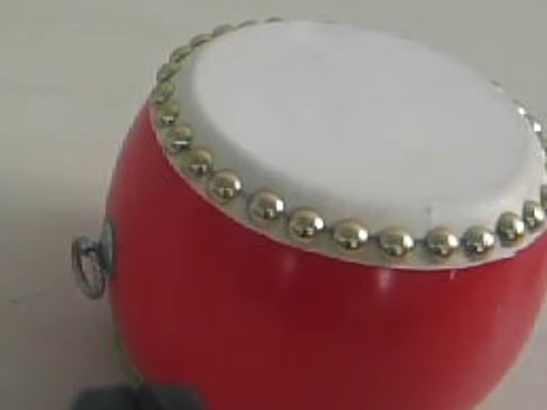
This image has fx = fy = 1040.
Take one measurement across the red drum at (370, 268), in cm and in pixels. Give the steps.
Physical size ≈ 13.1 cm
Opposite edges: (123, 149), (524, 342)
Apparent size = √((524 − 123)² + (342 − 149)²) = 445 px
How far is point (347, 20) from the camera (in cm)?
59.5
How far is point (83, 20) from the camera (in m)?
0.553
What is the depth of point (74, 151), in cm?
45.6
